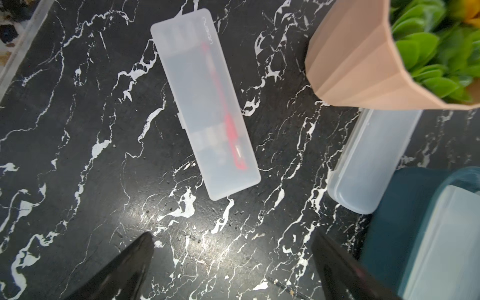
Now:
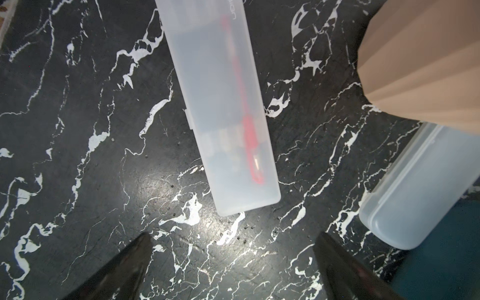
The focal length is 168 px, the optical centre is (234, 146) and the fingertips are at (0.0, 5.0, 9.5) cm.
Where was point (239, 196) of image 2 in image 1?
[228, 182]
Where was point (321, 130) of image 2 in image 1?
[287, 123]
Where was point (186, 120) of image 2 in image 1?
[178, 122]
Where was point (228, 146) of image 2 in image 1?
[214, 141]
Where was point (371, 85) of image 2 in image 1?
[316, 84]
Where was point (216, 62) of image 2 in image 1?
[200, 76]
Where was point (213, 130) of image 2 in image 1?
[202, 129]
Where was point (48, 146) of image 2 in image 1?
[53, 157]
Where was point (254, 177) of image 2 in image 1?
[237, 164]
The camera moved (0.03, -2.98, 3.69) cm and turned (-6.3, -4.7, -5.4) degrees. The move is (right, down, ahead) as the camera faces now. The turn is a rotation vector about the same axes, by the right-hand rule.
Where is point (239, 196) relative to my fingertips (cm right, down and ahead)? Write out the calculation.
Same point in image 1: (228, 182)
Lens distortion: small
Corrected for the turn = (228, 182) rotated by (6.3, 4.7, 5.4) degrees = (239, 163)
Shift in y = 163 - 196 = -33 px
Pixels from centre = 163 - 146 = 17 px
Depth = (focal length × move down - pixels from centre × move ahead) / shift = (168 × (-2.98) - 17 × 3.69) / (-33) = (-500.64 - 62.73) / (-33) = -563.37 / (-33) = 17.1 cm
Right of the camera ≈ 0.5 cm
Down from the camera ≈ 4.8 cm
From the fingertips = (right, down, depth) - fingertips = (0.5, 4.8, 17.1) - (0.0, 5.0, 9.5) = (0.5, -0.2, 7.6) cm
Is that point where the fingertips would close? no
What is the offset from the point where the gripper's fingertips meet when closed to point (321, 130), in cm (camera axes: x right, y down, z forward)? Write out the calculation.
Same point in image 1: (287, 123)
Lens distortion: small
Corrected for the turn = (287, 123) rotated by (6.3, 4.7, 5.4) degrees = (307, 109)
Shift in y = 109 - 130 = -21 px
Pixels from centre = 109 - 146 = -37 px
Depth = (focal length × move down - pixels from centre × move ahead) / shift = (168 × (-2.98) - (-37) × 3.69) / (-21) = (-500.64 - (-136.53)) / (-21) = -364.11 / (-21) = 17.3 cm
Right of the camera ≈ 9.0 cm
Down from the camera ≈ -1.5 cm
From the fingertips = (right, down, depth) - fingertips = (9.0, -1.5, 17.3) - (0.0, 5.0, 9.5) = (9.0, -6.5, 7.8) cm
Is that point where the fingertips would close? no
